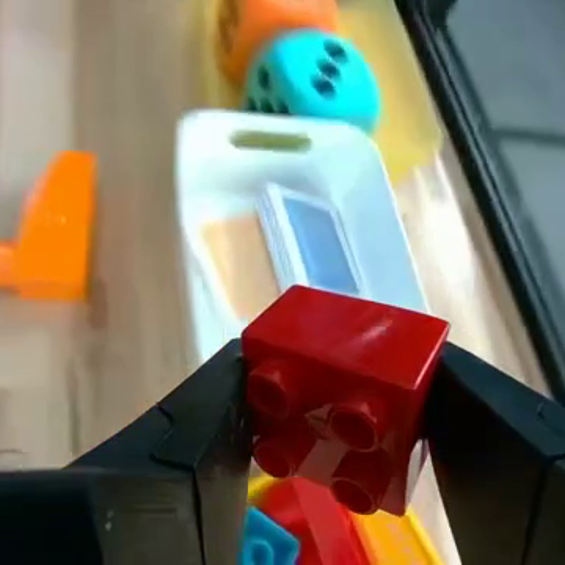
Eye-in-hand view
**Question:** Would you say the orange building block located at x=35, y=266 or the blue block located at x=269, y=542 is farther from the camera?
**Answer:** The orange building block

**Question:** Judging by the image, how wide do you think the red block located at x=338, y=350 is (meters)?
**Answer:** 0.030 meters

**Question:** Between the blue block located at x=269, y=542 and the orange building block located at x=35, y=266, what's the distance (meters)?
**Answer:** 0.195 meters

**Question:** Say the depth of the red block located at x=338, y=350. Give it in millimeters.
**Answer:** 85 millimeters

